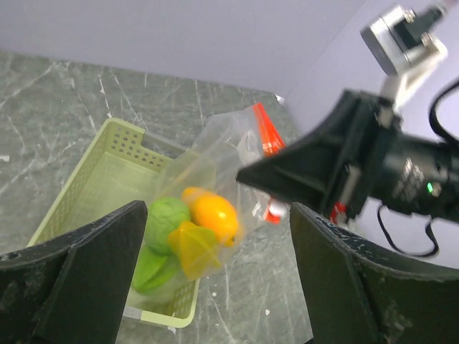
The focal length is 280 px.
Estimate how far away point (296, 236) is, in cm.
13.9
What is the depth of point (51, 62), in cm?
59.1
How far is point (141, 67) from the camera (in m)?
0.715
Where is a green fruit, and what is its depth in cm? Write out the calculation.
Pixel: (168, 211)
Endpoints: (150, 246), (178, 199)
Span in pixels = √((178 − 150)² + (246 − 199)²) = 55 px
Actual span ≈ 6.7 cm
Distance from the camera = focal length × actual span / span in pixels = 280 × 6.7 / 55 = 34.1 cm
